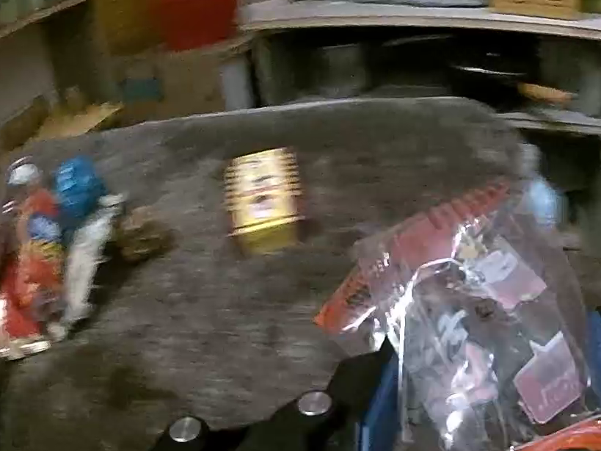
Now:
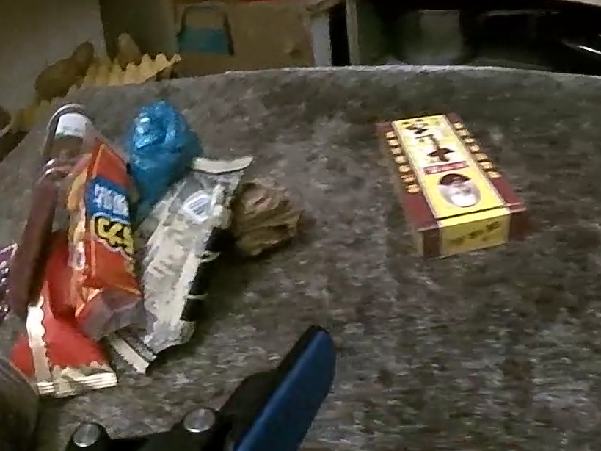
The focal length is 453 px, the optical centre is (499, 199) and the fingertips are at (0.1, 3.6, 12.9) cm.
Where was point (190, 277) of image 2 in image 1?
[89, 274]
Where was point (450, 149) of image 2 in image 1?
[272, 175]
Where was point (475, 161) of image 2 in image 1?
[287, 183]
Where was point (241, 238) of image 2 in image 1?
[123, 248]
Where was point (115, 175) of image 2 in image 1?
[48, 210]
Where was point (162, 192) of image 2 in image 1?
[79, 221]
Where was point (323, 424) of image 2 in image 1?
[152, 363]
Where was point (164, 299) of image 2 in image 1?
[74, 290]
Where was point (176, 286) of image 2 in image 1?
[81, 280]
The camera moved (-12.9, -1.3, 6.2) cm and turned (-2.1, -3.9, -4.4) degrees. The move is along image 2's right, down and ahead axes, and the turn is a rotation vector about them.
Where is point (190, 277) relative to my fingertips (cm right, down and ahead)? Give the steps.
In image 1: (89, 274)
Lens distortion: too large to triangulate
Depth by eye: about 16.8 cm
Right of the camera: about -14.0 cm
Down from the camera: about 3.5 cm
From the fingertips = (right, down, depth) - fingertips = (-14.0, 3.5, 16.8) - (0.1, 3.6, 12.9) = (-14.1, -0.1, 3.9) cm
Is that point where the fingertips would close? no
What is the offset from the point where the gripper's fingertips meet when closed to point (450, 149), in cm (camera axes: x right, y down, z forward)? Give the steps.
In image 1: (272, 175)
Lens distortion: too large to triangulate
Depth by eye: about 28.3 cm
Right of the camera = (x - centre x) * depth / focal length = (450 - 499) * 28.3 / 453 = -3.1 cm
Down from the camera = (y - centre y) * depth / focal length = (149 - 199) * 28.3 / 453 = -3.1 cm
From the fingertips = (right, down, depth) - fingertips = (-3.1, -3.1, 28.3) - (0.1, 3.6, 12.9) = (-3.2, -6.7, 15.4) cm
Is that point where the fingertips would close? no
